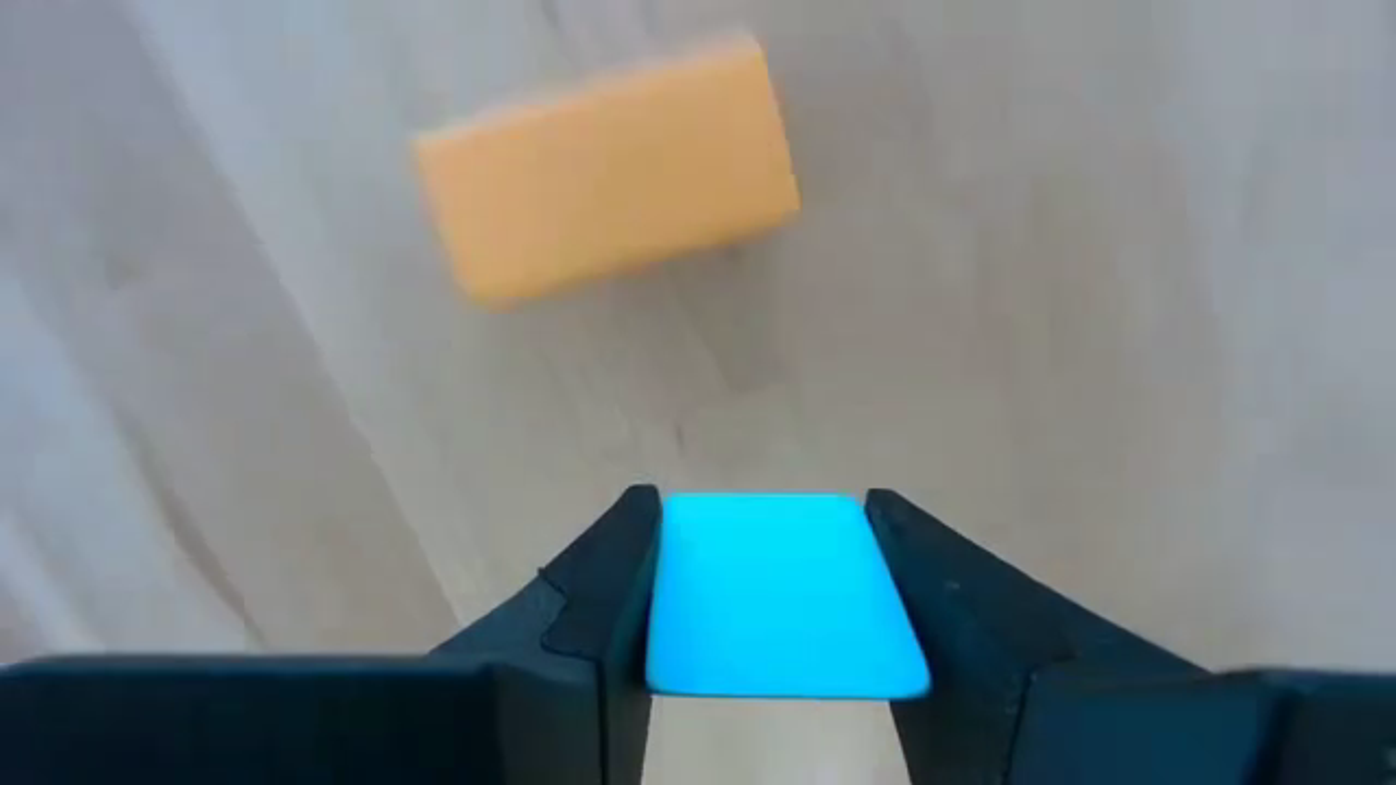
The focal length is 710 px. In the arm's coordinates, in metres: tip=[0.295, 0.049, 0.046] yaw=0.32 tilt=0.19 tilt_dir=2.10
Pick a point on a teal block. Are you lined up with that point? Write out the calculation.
Teal block: at (762, 600)
Spot straight below the gripper: (769, 522)
Gap right in the image ≈ -0.003 m
Gap up in the image ≈ 0.001 m
Image right, in the arm's axes = (cos(yaw), sin(yaw)) = (cos(0.32), sin(0.32)) = (0.949, 0.315)
Image up, in the arm's axes = (-sin(yaw), cos(yaw)) = (-0.315, 0.949)
Move = gap right * image right + gap up * image up = -0.003 * (0.949, 0.315) + 0.001 * (-0.315, 0.949) = (-0.003, 0.000) m
Target = tip + move = (0.295, 0.049) + (-0.003, 0.000) = (0.292, 0.049) m
Length of the move = sqrt((-0.003)^2 + 0.000^2) = 0.003 m
Lined up (within 0.02 m)? 0.003 < 0.02, so yes
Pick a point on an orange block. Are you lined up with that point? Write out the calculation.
Orange block: at (607, 166)
Spot straight below the gripper: (769, 522)
Gap right in the image ≈ -0.028 m
Gap up in the image ≈ 0.057 m
Image right, in the arm's axes = (cos(yaw), sin(yaw)) = (cos(0.32), sin(0.32)) = (0.949, 0.315)
Image up, in the arm's axes = (-sin(yaw), cos(yaw)) = (-0.315, 0.949)
Move = gap right * image right + gap up * image up = -0.028 * (0.949, 0.315) + 0.057 * (-0.315, 0.949) = (-0.045, 0.045) m
Target = tip + move = (0.295, 0.049) + (-0.045, 0.045) = (0.250, 0.094) m
Length of the move = sqrt((-0.045)^2 + 0.045^2) = 0.064 m
Lined up (within 0.02 m)? 0.064 >= 0.02, so no
